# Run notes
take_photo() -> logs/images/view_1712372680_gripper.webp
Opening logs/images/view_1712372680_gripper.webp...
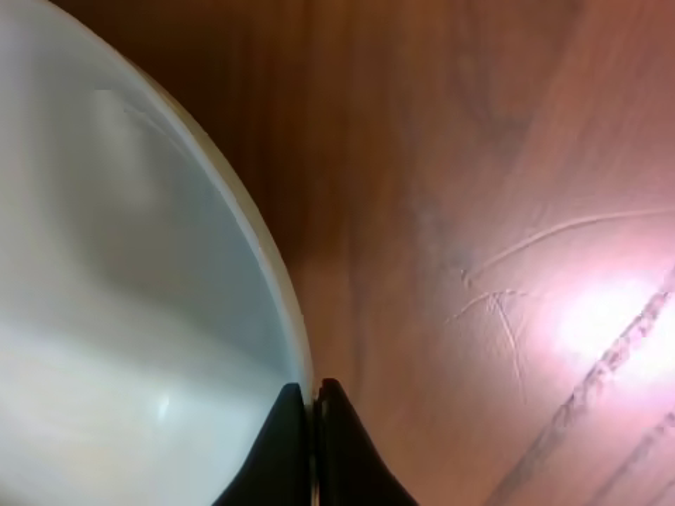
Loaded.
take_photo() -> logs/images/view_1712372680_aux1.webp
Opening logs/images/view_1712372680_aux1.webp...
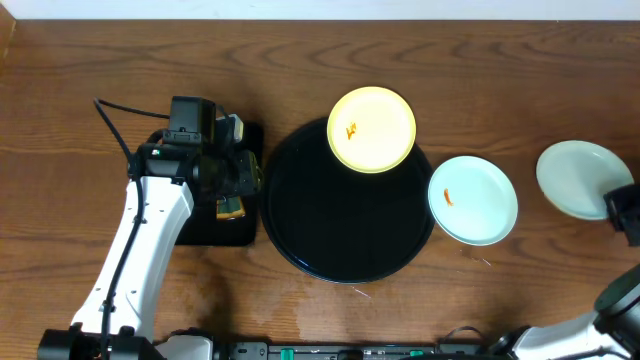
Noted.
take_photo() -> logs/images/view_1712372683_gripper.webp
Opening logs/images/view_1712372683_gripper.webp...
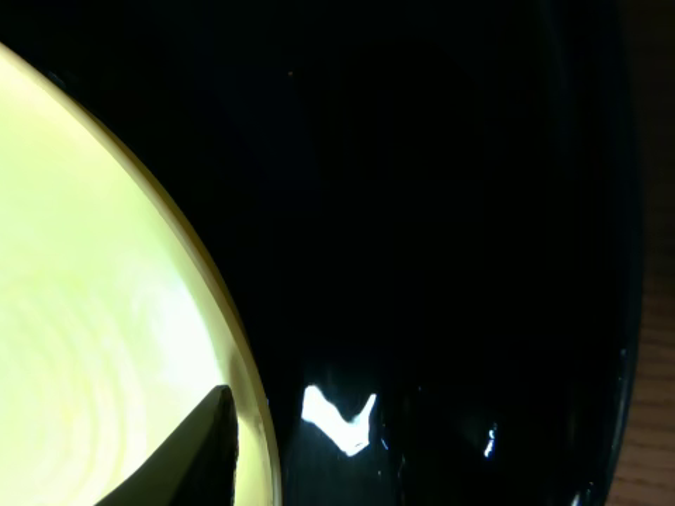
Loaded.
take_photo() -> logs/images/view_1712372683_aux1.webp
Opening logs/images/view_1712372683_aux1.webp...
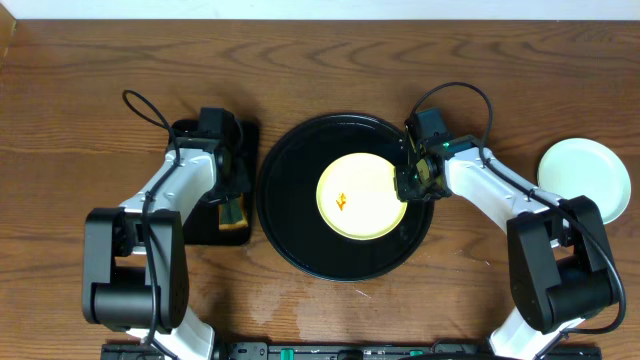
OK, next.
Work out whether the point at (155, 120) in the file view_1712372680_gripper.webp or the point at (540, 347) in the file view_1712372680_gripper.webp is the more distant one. The point at (540, 347) in the file view_1712372680_gripper.webp is farther.
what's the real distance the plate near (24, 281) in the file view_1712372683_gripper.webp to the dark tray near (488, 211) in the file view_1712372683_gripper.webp Just about 95 mm.
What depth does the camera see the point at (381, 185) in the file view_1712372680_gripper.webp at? It's 120 mm away.
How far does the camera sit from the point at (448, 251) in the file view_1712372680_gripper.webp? It's roughly 123 mm from the lens.
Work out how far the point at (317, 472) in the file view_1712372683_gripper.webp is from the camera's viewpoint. About 103 mm from the camera.
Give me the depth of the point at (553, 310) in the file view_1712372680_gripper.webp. Approximately 124 mm.
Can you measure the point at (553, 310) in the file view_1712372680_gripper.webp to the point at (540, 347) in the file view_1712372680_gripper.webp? Looks like 11 mm.
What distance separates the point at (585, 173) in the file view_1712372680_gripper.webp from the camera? Its depth is about 113 mm.
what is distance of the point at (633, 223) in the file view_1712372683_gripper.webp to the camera I'd say 87 mm.
